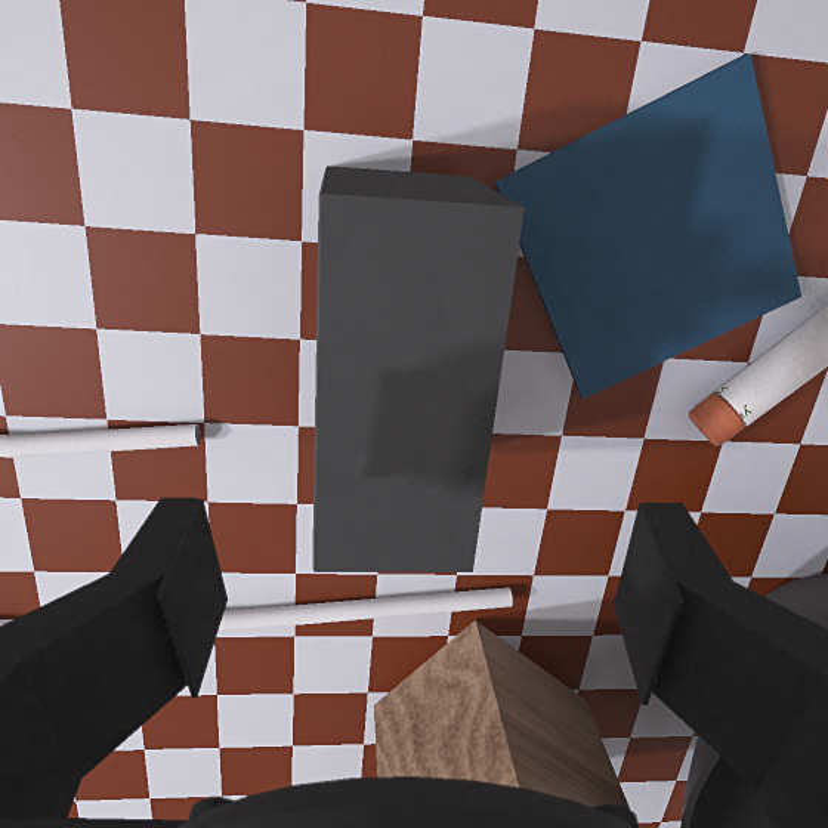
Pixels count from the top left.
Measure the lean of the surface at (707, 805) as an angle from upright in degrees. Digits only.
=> 37
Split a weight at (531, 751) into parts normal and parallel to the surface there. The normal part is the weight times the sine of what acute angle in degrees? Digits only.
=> 0
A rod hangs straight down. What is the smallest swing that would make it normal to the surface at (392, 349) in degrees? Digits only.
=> 0
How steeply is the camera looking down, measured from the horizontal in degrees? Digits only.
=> 64
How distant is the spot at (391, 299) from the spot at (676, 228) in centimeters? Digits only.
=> 9.8
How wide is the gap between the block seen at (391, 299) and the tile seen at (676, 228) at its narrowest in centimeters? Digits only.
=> 0.7
